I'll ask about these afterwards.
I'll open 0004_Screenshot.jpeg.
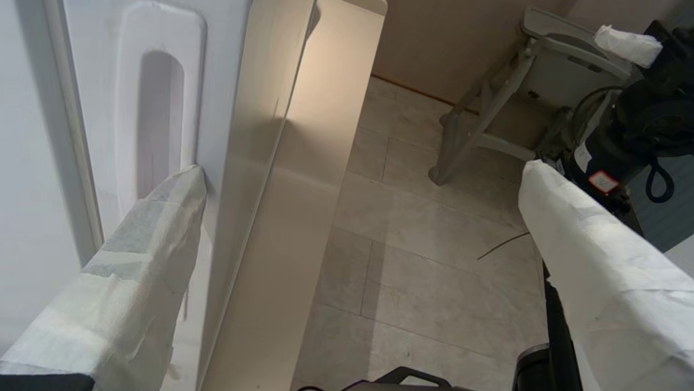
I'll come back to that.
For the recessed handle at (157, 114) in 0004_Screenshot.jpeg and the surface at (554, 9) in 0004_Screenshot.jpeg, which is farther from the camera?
surface at (554, 9) in 0004_Screenshot.jpeg
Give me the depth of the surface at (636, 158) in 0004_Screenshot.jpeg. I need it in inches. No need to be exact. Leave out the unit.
24
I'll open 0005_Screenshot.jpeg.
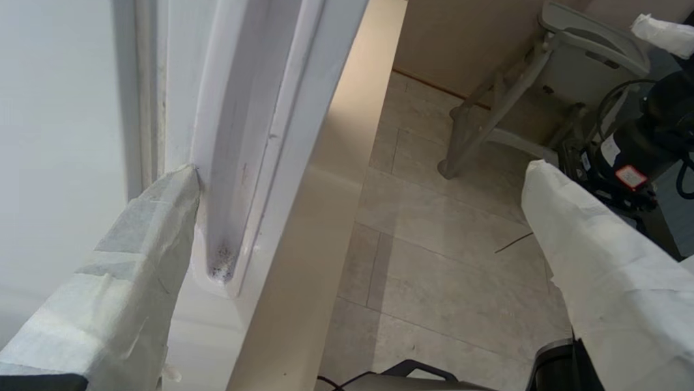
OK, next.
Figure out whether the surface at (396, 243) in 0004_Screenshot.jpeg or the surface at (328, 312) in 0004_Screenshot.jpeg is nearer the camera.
surface at (328, 312) in 0004_Screenshot.jpeg
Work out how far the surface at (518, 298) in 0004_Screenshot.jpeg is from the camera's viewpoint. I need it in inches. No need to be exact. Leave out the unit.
62
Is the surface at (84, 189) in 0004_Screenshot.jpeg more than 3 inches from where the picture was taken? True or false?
true
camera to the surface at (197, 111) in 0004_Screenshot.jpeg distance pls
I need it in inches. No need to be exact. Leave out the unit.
5
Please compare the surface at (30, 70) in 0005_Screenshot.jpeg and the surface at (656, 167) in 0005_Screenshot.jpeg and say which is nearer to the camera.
surface at (30, 70) in 0005_Screenshot.jpeg
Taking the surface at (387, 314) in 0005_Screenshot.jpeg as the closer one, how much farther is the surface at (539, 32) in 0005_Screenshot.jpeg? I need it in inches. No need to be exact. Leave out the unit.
8
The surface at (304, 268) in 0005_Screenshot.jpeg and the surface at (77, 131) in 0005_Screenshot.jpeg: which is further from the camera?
surface at (304, 268) in 0005_Screenshot.jpeg
